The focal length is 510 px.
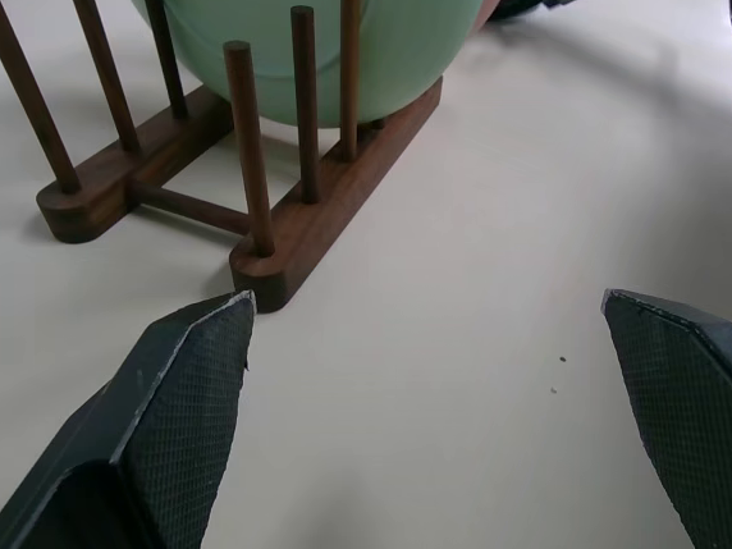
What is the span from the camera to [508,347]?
7.42 inches

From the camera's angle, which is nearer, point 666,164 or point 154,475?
point 154,475

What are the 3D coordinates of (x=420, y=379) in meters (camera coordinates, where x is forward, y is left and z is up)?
(0.177, -0.019, -0.037)

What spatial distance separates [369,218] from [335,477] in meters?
0.128

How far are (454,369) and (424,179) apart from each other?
0.122 meters

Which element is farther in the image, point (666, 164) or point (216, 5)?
point (666, 164)

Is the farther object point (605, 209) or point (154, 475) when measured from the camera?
point (605, 209)

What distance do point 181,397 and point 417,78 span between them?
0.652 ft

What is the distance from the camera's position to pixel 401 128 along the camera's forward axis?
0.277m

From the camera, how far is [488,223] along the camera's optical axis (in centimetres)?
24.3

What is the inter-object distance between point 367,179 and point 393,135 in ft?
0.127

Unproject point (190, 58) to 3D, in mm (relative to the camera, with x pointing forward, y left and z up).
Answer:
(255, 89, 110)

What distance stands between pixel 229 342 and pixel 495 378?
11.5cm

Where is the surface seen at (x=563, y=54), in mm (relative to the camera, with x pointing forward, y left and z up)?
(408, -164, 183)

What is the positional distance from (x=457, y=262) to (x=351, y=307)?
0.176ft

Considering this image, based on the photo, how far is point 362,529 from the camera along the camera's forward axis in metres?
0.139

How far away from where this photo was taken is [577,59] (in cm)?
40.0

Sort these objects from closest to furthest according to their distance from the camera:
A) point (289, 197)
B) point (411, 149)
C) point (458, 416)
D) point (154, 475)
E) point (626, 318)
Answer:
point (154, 475), point (626, 318), point (458, 416), point (289, 197), point (411, 149)

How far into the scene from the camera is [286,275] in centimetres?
19.3

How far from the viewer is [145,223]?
9.24 inches

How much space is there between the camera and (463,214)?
24.8 cm

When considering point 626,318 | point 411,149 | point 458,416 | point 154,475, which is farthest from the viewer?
point 411,149

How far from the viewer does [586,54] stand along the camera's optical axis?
0.410 meters
